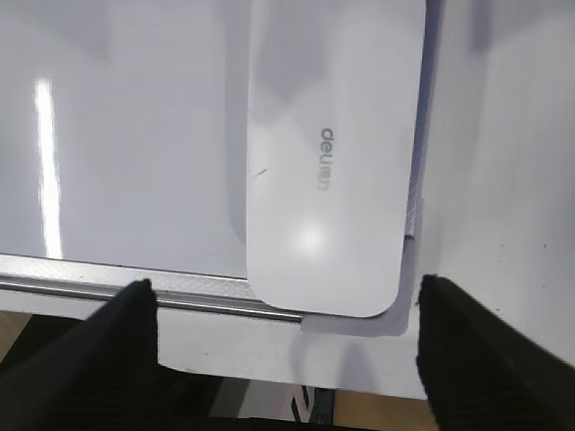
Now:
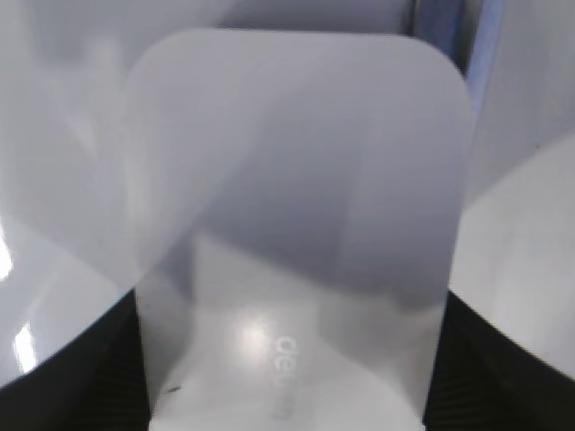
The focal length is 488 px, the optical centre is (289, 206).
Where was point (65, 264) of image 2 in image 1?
[185, 150]
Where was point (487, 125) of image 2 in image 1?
[454, 51]
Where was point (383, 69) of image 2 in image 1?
out of view
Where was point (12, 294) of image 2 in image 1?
[148, 173]
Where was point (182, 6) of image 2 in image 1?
out of view
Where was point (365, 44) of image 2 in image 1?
out of view
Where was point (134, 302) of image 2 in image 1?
on the gripper
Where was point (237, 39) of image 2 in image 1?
out of view
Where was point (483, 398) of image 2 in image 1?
on the gripper
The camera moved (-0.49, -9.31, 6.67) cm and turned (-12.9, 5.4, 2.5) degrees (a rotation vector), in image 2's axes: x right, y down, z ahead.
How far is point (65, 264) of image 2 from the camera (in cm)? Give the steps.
In image 1: (185, 150)
Lens distortion: small
With the camera's turn undone = (185, 150) rotated by (12.9, -5.4, -2.5) degrees = (124, 37)
Disparity in y = 37 - 264 = -227 px
Pixels from centre = 37 - 206 = -169 px
Depth = (focal length * move down - pixels from centre * move ahead) / disparity = (488 * (-9.31) - (-169) * 6.67) / (-227) = (-4543.28 - (-1127.23)) / (-227) = -3416.05 / (-227) = 15.0 cm
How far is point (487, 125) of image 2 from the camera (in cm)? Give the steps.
In image 1: (454, 51)
Lens distortion: small
With the camera's turn undone = (454, 51) rotated by (12.9, -5.4, -2.5) degrees = (409, -82)
Disparity in y = -82 - 125 = -207 px
Pixels from centre = -82 - 206 = -288 px
Depth = (focal length * move down - pixels from centre * move ahead) / disparity = (488 * (-9.31) - (-288) * 6.67) / (-207) = (-4543.28 - (-1920.96)) / (-207) = -2622.32 / (-207) = 12.7 cm
